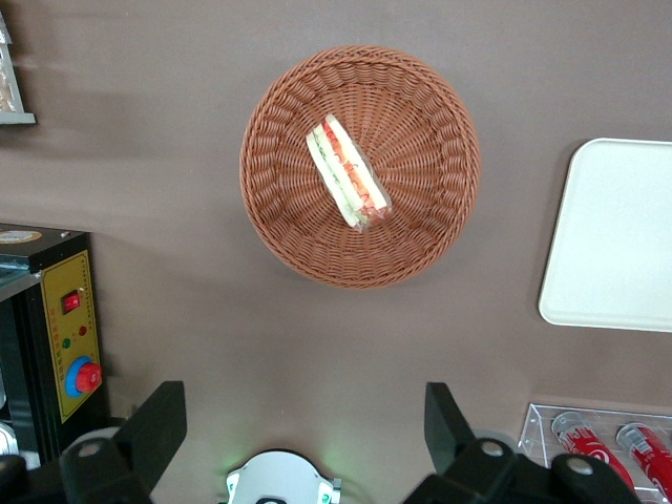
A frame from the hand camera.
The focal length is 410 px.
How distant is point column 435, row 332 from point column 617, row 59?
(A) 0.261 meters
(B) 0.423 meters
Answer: B
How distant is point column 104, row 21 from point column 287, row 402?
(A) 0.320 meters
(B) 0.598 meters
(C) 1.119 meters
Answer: B
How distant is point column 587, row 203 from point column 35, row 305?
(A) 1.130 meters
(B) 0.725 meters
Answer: B
